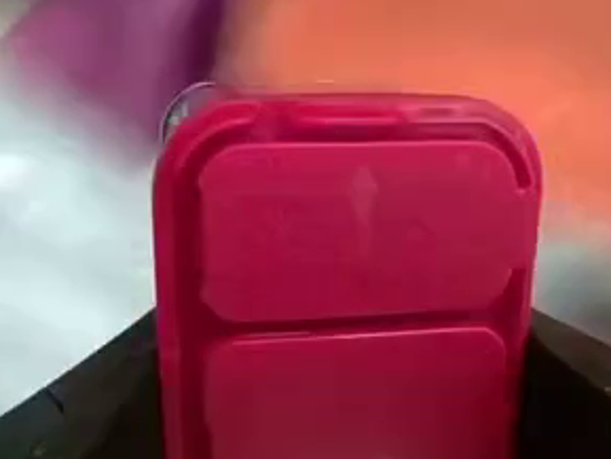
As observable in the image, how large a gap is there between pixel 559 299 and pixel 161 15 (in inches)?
9.64

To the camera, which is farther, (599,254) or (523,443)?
(599,254)

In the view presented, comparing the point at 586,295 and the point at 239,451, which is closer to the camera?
the point at 239,451

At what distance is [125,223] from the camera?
0.37 meters

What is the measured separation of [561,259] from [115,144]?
24.4 centimetres

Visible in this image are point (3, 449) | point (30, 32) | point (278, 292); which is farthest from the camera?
point (30, 32)

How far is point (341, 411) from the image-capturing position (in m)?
0.09

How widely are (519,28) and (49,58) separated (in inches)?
9.97

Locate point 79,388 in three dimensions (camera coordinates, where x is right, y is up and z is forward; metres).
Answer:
(-0.025, -0.017, 0.073)

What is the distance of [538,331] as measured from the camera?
92 millimetres

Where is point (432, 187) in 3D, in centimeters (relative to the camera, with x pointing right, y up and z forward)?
(1.5, 0.5, 8.3)

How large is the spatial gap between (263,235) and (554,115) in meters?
0.30

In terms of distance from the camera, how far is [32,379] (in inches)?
14.72

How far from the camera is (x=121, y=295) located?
0.37 meters

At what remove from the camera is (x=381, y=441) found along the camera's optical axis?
89 millimetres

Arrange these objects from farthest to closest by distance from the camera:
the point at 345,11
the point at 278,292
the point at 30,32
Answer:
the point at 30,32
the point at 345,11
the point at 278,292

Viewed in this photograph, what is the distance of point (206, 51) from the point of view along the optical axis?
1.127 ft

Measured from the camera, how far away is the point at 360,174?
8.1 cm

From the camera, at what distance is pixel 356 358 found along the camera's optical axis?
85 mm

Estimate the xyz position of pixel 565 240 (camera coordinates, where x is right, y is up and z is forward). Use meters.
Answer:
(0.133, -0.005, 0.355)

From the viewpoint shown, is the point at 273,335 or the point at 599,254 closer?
the point at 273,335
